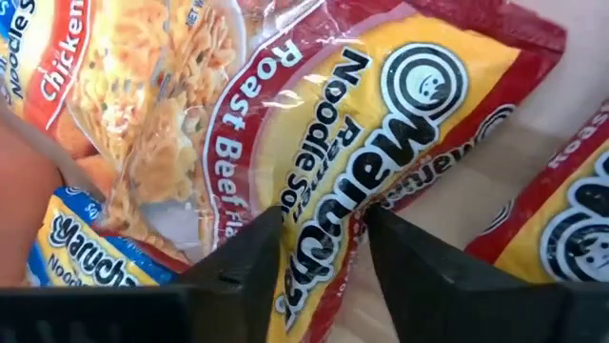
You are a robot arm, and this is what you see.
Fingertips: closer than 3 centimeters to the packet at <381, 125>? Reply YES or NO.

NO

